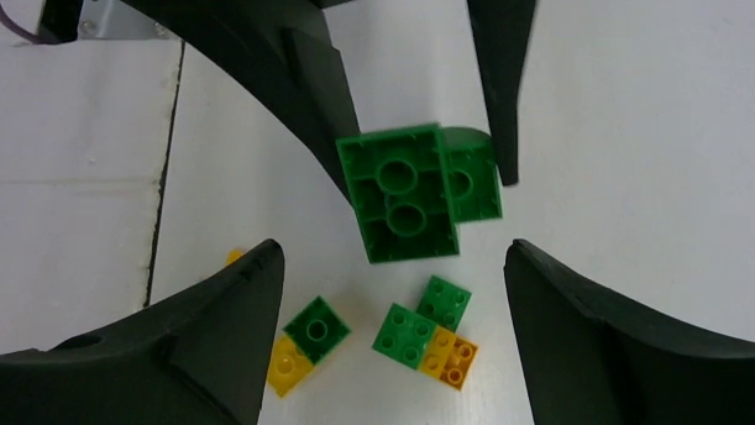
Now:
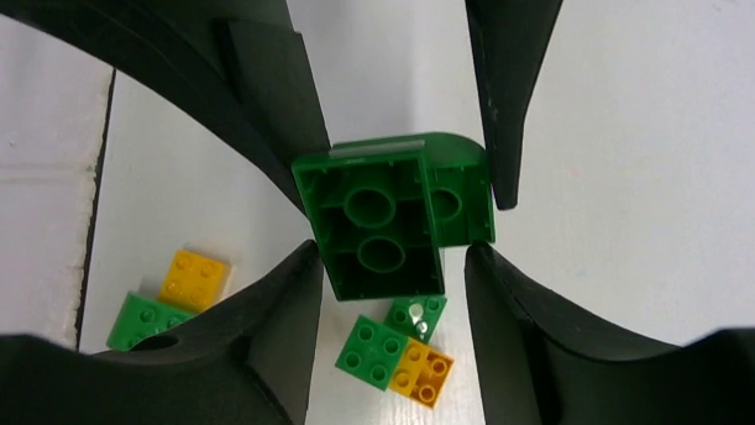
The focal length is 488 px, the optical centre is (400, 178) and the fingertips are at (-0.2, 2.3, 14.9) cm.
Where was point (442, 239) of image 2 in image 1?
[458, 215]
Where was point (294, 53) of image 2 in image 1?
[334, 63]
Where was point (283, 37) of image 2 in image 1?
[326, 50]
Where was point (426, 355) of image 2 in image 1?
[454, 341]
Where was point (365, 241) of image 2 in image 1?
[392, 207]
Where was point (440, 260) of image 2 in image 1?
[456, 231]
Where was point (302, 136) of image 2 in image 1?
[340, 126]
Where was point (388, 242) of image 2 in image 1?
[411, 208]
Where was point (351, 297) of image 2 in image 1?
[381, 258]
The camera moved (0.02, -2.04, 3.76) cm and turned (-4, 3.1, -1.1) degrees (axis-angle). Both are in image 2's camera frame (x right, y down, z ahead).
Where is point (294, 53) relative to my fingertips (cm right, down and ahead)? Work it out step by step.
Match in image 1: (334, 63)
Lens distortion: small
Without the rotation = (334, 63) rotated by (4, -3.1, 1.1) degrees = (308, 24)
Parallax in y = 24 - 53 = -29 px
Pixels from centre = 24 - 178 = -154 px
Depth = (focal length * move down - pixels from centre * move ahead) / parallax = (488 * (-2.04) - (-154) * 3.76) / (-29) = (-995.52 - (-579.04)) / (-29) = -416.48 / (-29) = 14.4 cm
Right of the camera = (x - centre x) * depth / focal length = (294 - 400) * 14.4 / 488 = -3.1 cm
Down from the camera = (y - centre y) * depth / focal length = (53 - 178) * 14.4 / 488 = -3.7 cm
Offset = (right, down, depth) - fingertips = (-3.1, -3.7, 14.4) - (-0.2, 2.3, 14.9) = (-2.9, -6.0, -0.5) cm
If I closed now, would that point be between the fingertips? no
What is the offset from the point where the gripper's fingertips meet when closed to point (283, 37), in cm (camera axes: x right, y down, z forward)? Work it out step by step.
Match in image 1: (326, 50)
Lens distortion: small
Without the rotation = (326, 50) rotated by (4, -3.1, 1.1) degrees = (300, 10)
Parallax in y = 10 - 37 = -27 px
Pixels from centre = 10 - 178 = -168 px
Depth = (focal length * move down - pixels from centre * move ahead) / parallax = (488 * (-2.04) - (-168) * 3.76) / (-27) = (-995.52 - (-631.68)) / (-27) = -363.84 / (-27) = 13.5 cm
Right of the camera = (x - centre x) * depth / focal length = (283 - 400) * 13.5 / 488 = -3.2 cm
Down from the camera = (y - centre y) * depth / focal length = (37 - 178) * 13.5 / 488 = -3.9 cm
Offset = (right, down, depth) - fingertips = (-3.2, -3.9, 13.5) - (-0.2, 2.3, 14.9) = (-3.0, -6.2, -1.4) cm
If I closed now, would that point be between the fingertips? no
